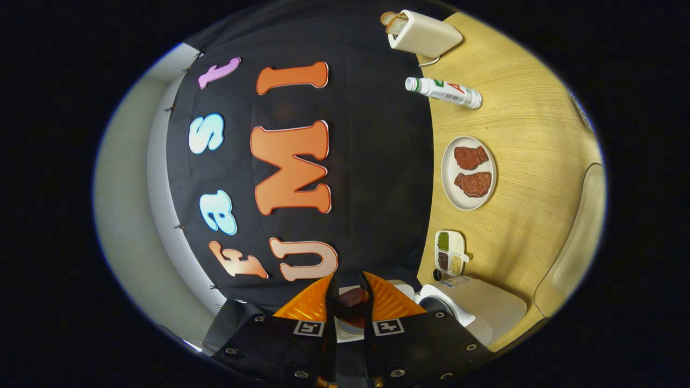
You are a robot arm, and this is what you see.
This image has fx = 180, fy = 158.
[INFO] Euclidean distance pixel x=363, y=276 to the brown spoon handle seen at x=351, y=298 (m): 0.033
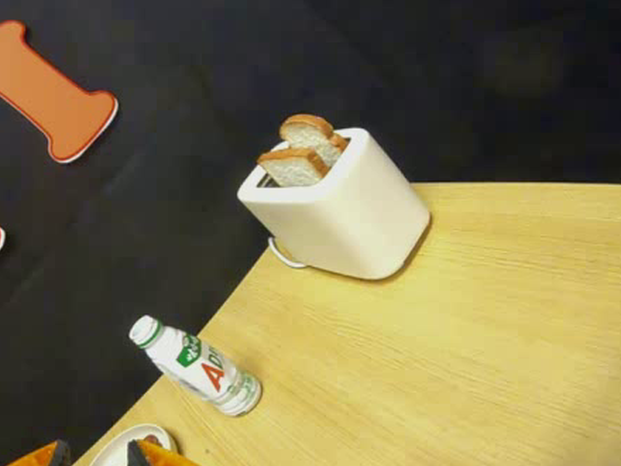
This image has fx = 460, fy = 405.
[INFO] Euclidean distance the bottle seen at x=198, y=365 to the plate seen at x=116, y=449 (m): 0.269
